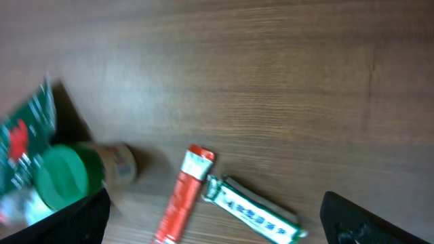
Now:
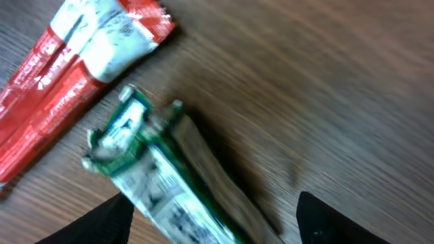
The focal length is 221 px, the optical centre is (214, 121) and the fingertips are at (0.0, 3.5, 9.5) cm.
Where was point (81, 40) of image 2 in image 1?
[191, 170]
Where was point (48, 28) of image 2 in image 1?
[180, 170]
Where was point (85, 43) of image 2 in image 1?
[192, 170]
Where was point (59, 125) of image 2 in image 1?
[192, 204]
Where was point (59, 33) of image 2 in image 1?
[184, 171]
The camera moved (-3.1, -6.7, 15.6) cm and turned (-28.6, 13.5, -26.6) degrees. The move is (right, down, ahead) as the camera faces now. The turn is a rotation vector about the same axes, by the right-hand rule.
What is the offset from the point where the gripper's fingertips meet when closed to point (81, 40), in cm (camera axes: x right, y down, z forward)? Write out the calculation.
Match in image 1: (191, 170)
Lens distortion: small
Corrected for the turn = (191, 170) rotated by (28.6, -13.5, 26.6) degrees = (141, 30)
Disparity in x = 141 - 81 = 60 px
Pixels from centre = 141 - 214 = -73 px
Depth = (focal length * move right - pixels from centre * move ahead) / disparity = (221 * (-3.1) - (-73) * 15.6) / 60 = (-685.1 - (-1138.8)) / 60 = 453.7 / 60 = 7.6 cm
Right of the camera = (x - centre x) * depth / focal length = (81 - 214) * 7.6 / 221 = -4.6 cm
Down from the camera = (y - centre y) * depth / focal length = (40 - 121) * 7.6 / 221 = -2.8 cm
From the fingertips = (right, down, depth) - fingertips = (-4.6, -2.8, 7.6) - (0.0, 3.5, 9.5) = (-4.6, -6.3, -1.9) cm
Between the fingers? no
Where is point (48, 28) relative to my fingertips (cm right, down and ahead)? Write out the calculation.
Match in image 1: (180, 170)
Lens distortion: small
Corrected for the turn = (180, 170) rotated by (28.6, -13.5, 26.6) degrees = (129, 24)
Disparity in x = 129 - 48 = 81 px
Pixels from centre = 129 - 214 = -85 px
Depth = (focal length * move right - pixels from centre * move ahead) / disparity = (221 * (-3.1) - (-85) * 15.6) / 81 = (-685.1 - (-1326)) / 81 = 640.9 / 81 = 7.9 cm
Right of the camera = (x - centre x) * depth / focal length = (48 - 214) * 7.9 / 221 = -5.9 cm
Down from the camera = (y - centre y) * depth / focal length = (28 - 121) * 7.9 / 221 = -3.3 cm
From the fingertips = (right, down, depth) - fingertips = (-5.9, -3.3, 7.9) - (0.0, 3.5, 9.5) = (-5.9, -6.8, -1.6) cm
Between the fingers? no
